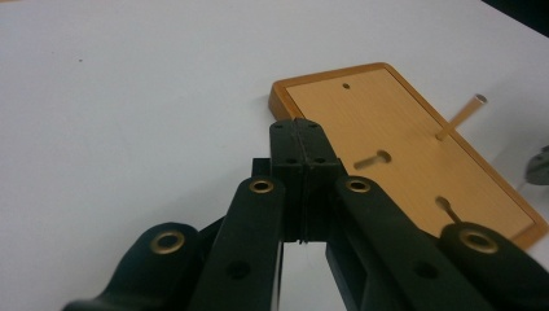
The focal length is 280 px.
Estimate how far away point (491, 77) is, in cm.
32.4
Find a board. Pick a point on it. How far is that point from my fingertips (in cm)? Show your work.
Where the fingertips would meet: pixel (287, 143), depth ≈ 10.8 cm
Board: pixel (400, 149), depth ≈ 19.5 cm
Forward = object depth - fingertip depth = 19.5 - 10.8 = 8.7 cm
Right of the fingertips ≈ 8.3 cm
Down from the fingertips ≈ 0.0 cm
Total distance = √(forward² + right² + down²) = √(8.7² + 8.3² + 0.0²) = 12.0 cm
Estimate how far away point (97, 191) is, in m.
0.155
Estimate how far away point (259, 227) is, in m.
0.062
